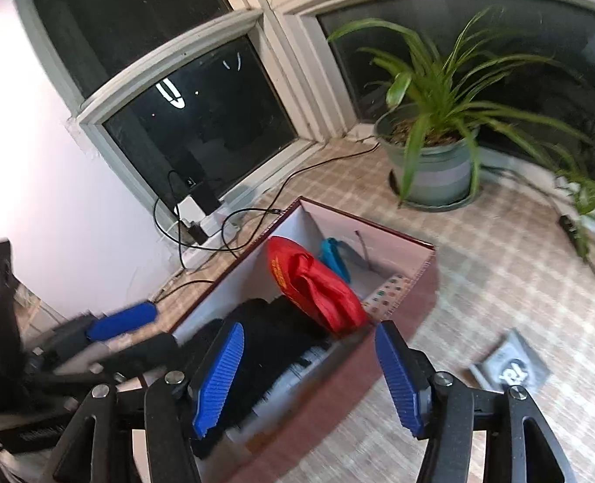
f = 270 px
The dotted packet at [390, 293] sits 26.2 cm from the camera.
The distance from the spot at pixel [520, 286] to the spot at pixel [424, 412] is 28.2 cm.
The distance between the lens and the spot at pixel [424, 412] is 6.1 cm.
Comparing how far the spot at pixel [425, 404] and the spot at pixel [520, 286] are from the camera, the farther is the spot at pixel [520, 286].
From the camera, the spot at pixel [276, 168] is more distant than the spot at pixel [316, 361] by 37.6 cm.
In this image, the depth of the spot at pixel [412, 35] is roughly 18.4 cm.
